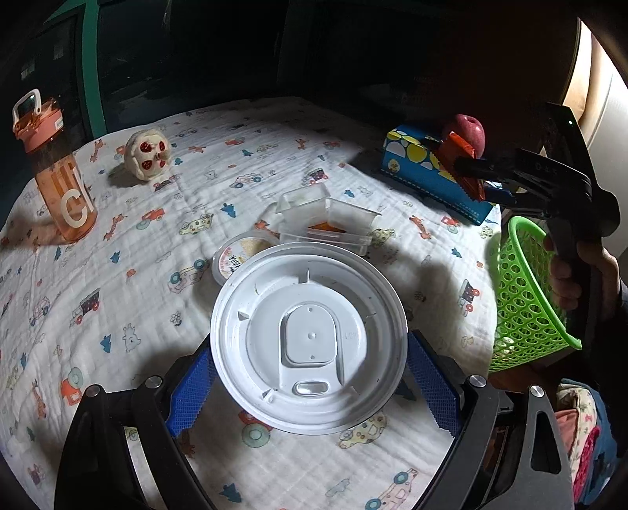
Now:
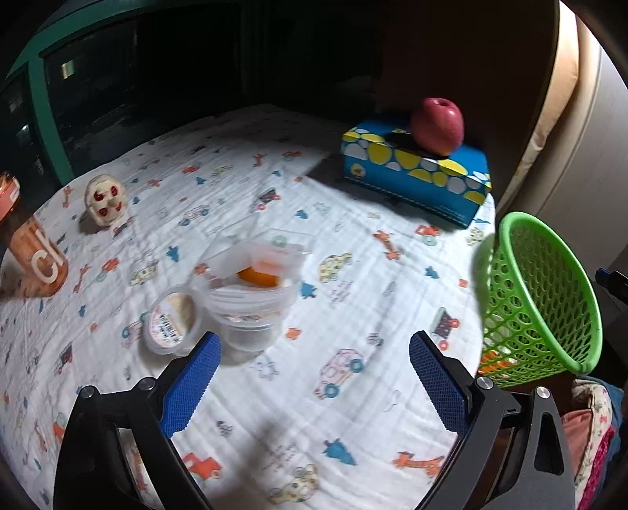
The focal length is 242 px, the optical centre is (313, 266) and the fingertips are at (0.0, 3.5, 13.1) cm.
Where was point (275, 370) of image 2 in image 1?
[340, 313]
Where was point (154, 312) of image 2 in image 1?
[223, 254]
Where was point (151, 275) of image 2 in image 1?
[206, 227]
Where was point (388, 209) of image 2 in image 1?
[418, 201]
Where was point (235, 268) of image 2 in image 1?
[305, 223]
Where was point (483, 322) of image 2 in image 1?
[496, 296]
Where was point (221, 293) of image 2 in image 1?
[299, 239]
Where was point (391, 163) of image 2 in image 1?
[425, 162]
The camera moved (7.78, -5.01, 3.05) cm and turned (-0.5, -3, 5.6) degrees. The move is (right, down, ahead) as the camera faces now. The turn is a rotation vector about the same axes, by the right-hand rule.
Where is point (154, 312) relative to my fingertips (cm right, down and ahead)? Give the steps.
Match in image 1: (223, 254)
Lens distortion: too large to triangulate
Estimated depth ~ 19.2 cm
Right of the camera ~ -15.2 cm
Down from the camera ~ 4.4 cm
From the fingertips = (right, down, depth) - fingertips = (-15.2, 4.4, 19.2) - (0.0, 3.5, 13.1) = (-15.2, 0.9, 6.1) cm
If I closed now, would that point be between the fingertips? no
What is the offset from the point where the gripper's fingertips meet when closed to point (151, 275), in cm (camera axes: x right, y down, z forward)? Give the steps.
Match in image 1: (206, 227)
Lens distortion: too large to triangulate
Estimated depth ~ 24.9 cm
Right of the camera ~ -19.8 cm
Down from the camera ~ 1.1 cm
From the fingertips = (right, down, depth) - fingertips = (-19.8, 1.1, 24.9) - (0.0, 3.5, 13.1) = (-19.8, -2.4, 11.8) cm
If I closed now, would that point be between the fingertips? no
